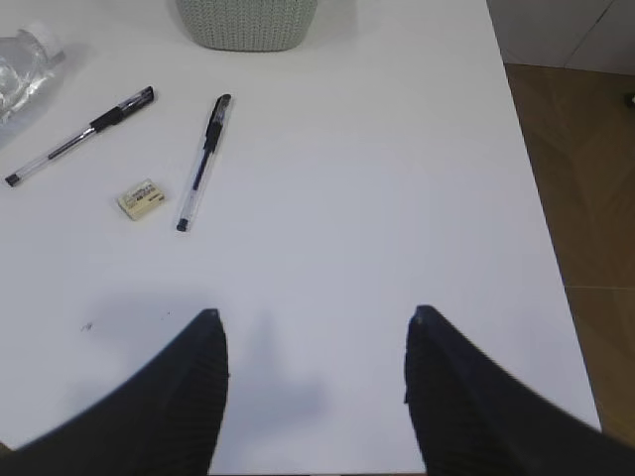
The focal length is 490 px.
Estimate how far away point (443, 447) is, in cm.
9.3
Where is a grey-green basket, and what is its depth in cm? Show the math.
Position in the image: (239, 25)
Opposite edges: (186, 25), (309, 25)
Apparent size = 309 − 186 = 123 px
Physical size ≈ 12.2 cm
Depth = focal length × physical size / apparent size = 490 × 12.2 / 123 = 48.6 cm
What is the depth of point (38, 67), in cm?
46.9
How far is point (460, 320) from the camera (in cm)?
40.3
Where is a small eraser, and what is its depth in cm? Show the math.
Position in the image: (144, 197)
Opposite edges: (124, 211), (158, 188)
Apparent size = √((158 − 124)² + (211 − 188)²) = 41 px
Physical size ≈ 3.2 cm
Depth = focal length × physical size / apparent size = 490 × 3.2 / 41 = 38.2 cm
